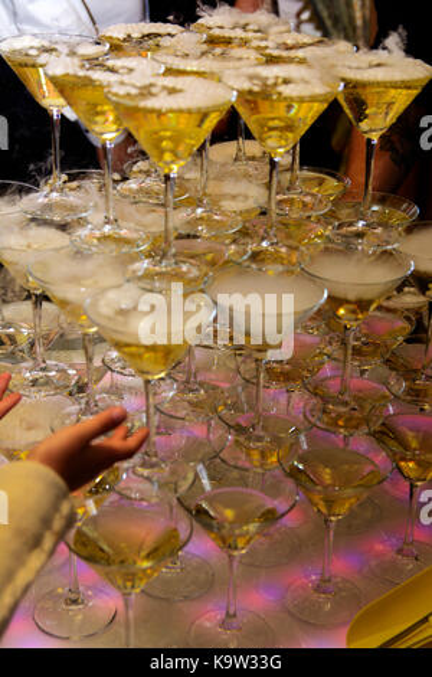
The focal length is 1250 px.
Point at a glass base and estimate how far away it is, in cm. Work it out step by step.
Location: (231, 637)
Endpoints: (187, 634), (272, 631)
Size in pixels = sqrt((272 - 187)**2 + (634 - 631)**2) = 85 px
True size ~ 7.1 cm
Depth = focal length * true size / size in pixels = 1250 * 7.1 / 85 = 104.4 cm
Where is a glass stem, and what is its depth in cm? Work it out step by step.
Location: (169, 219)
Endpoints: (169, 262), (170, 173)
Size in pixels = sqrt((170 - 169)**2 + (262 - 173)**2) = 89 px
True size ~ 7.8 cm
Depth = focal length * true size / size in pixels = 1250 * 7.8 / 89 = 109.6 cm
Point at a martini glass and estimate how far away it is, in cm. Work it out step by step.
Location: (170, 146)
Endpoints: (169, 280), (172, 77)
Size in pixels = sqrt((172 - 169)**2 + (280 - 77)**2) = 203 px
True size ~ 16.6 cm
Depth = focal length * true size / size in pixels = 1250 * 16.6 / 203 = 102.2 cm
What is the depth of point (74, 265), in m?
1.112
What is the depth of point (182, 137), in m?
1.024
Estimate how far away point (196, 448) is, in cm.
109.5
